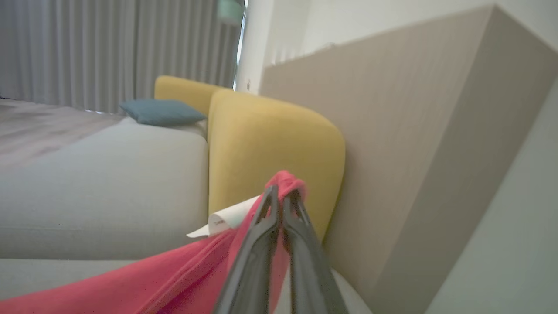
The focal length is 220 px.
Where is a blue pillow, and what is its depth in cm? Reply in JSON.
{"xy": [158, 112], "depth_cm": 145.1}
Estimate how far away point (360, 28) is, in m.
1.007
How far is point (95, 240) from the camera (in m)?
0.463
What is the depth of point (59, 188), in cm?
52.7
